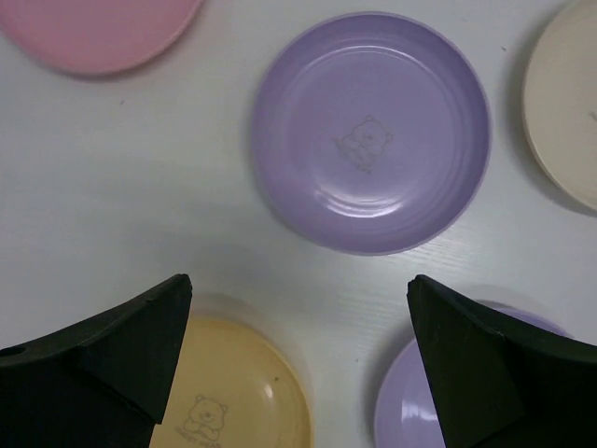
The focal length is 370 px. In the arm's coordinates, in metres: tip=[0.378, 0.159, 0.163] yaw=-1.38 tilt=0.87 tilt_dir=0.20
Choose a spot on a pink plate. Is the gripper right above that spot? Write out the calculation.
Pink plate: at (79, 36)
Spot straight below the gripper: (302, 256)
Gap right in the image ~ -0.194 m
Gap up in the image ~ 0.193 m
Image right, in the arm's axes = (cos(yaw), sin(yaw)) = (cos(-1.38), sin(-1.38)) = (0.190, -0.982)
Image up, in the arm's axes = (-sin(yaw), cos(yaw)) = (0.982, 0.190)
Move = gap right * image right + gap up * image up = -0.194 * (0.190, -0.982) + 0.193 * (0.982, 0.190) = (0.153, 0.227) m
Goal = tip + move = (0.378, 0.159) + (0.153, 0.227) = (0.531, 0.386) m
Distance to move = sqrt(0.153**2 + 0.227**2) = 0.274 m
Lined up (within 0.02 m)? 0.274 >= 0.02, so no
